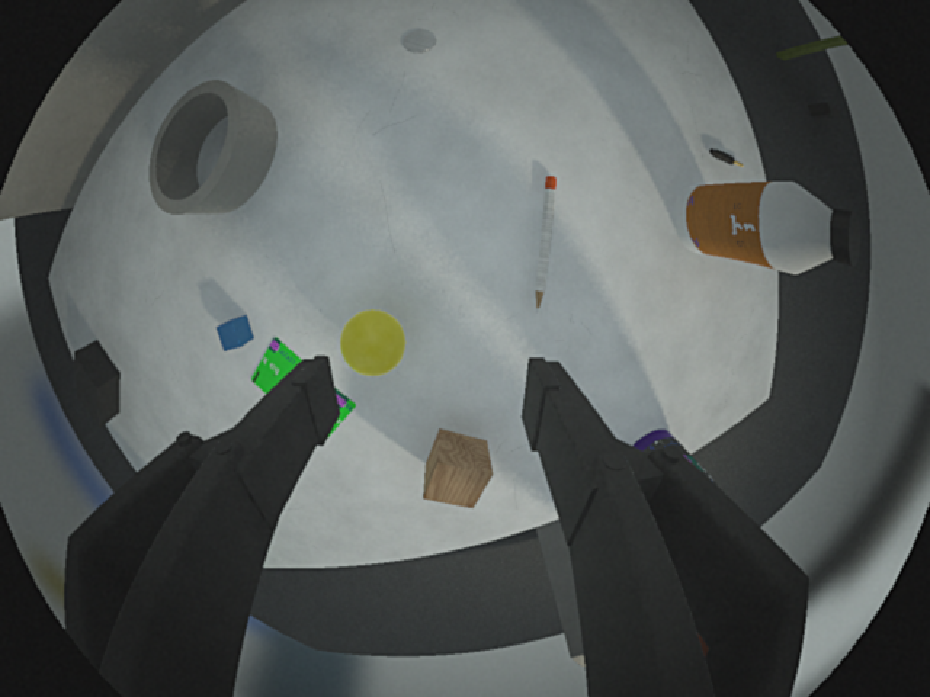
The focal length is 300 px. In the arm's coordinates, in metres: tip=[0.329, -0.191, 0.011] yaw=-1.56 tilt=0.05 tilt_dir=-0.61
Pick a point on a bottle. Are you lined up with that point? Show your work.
Bottle: at (765, 225)
Going straight down, the gripper lands at: (437, 311)
Offset right in the picture ≈ 0.183 m
Offset up in the picture ≈ 0.082 m
Picture right, in the arm's axes = (cos(yaw), sin(yaw)) = (cos(-1.56), sin(-1.56)) = (0.011, -1.000)
Picture up, in the arm's axes = (-sin(yaw), cos(yaw)) = (1.000, 0.011)
Move = offset right × picture right + offset up × picture up = 0.183 × (0.011, -1.000) + 0.082 × (1.000, 0.011) = (0.084, -0.182) m
Goal = tip + move = (0.329, -0.191) + (0.084, -0.182) = (0.413, -0.373) m
Distance to move = √(0.084² + (-0.182)²) = 0.200 m
Lined up (within 0.02 m)? 0.200 ≥ 0.02, so no
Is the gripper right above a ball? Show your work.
Ball: at (372, 343)
Going straight down, the gripper lands at: (437, 311)
Offset right in the picture ≈ -0.036 m
Offset up in the picture ≈ -0.009 m
Picture right, in the arm's axes = (cos(yaw), sin(yaw)) = (cos(-1.56), sin(-1.56)) = (0.011, -1.000)
Picture up, in the arm's axes = (-sin(yaw), cos(yaw)) = (1.000, 0.011)
Move = offset right × picture right + offset up × picture up = -0.036 × (0.011, -1.000) + (-0.009) × (1.000, 0.011) = (-0.009, 0.036) m
Goal = tip + move = (0.329, -0.191) + (-0.009, 0.036) = (0.320, -0.155) m
Distance to move = √((-0.009)² + 0.036²) = 0.037 m
Lined up (within 0.02 m)? 0.037 ≥ 0.02, so no
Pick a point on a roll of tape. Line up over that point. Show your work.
Roll of tape: at (234, 163)
Going straight down, the gripper lands at: (437, 311)
Offset right in the picture ≈ -0.125 m
Offset up in the picture ≈ 0.108 m
Picture right, in the arm's axes = (cos(yaw), sin(yaw)) = (cos(-1.56), sin(-1.56)) = (0.011, -1.000)
Picture up, in the arm's axes = (-sin(yaw), cos(yaw)) = (1.000, 0.011)
Move = offset right × picture right + offset up × picture up = -0.125 × (0.011, -1.000) + 0.108 × (1.000, 0.011) = (0.107, 0.126) m
Goal = tip + move = (0.329, -0.191) + (0.107, 0.126) = (0.436, -0.065) m
Distance to move = √(0.107² + 0.126²) = 0.165 m
Lined up already (within 0.02 m)? 0.165 ≥ 0.02, so no
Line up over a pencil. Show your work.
Pencil: at (545, 238)
Going straight down, the gripper lands at: (437, 311)
Offset right in the picture ≈ 0.070 m
Offset up in the picture ≈ 0.052 m
Picture right, in the arm's axes = (cos(yaw), sin(yaw)) = (cos(-1.56), sin(-1.56)) = (0.011, -1.000)
Picture up, in the arm's axes = (-sin(yaw), cos(yaw)) = (1.000, 0.011)
Move = offset right × picture right + offset up × picture up = 0.070 × (0.011, -1.000) + 0.052 × (1.000, 0.011) = (0.053, -0.069) m
Goal = tip + move = (0.329, -0.191) + (0.053, -0.069) = (0.382, -0.260) m
Distance to move = √(0.053² + (-0.069)²) = 0.087 m
Lined up already (within 0.02 m)? 0.087 ≥ 0.02, so no
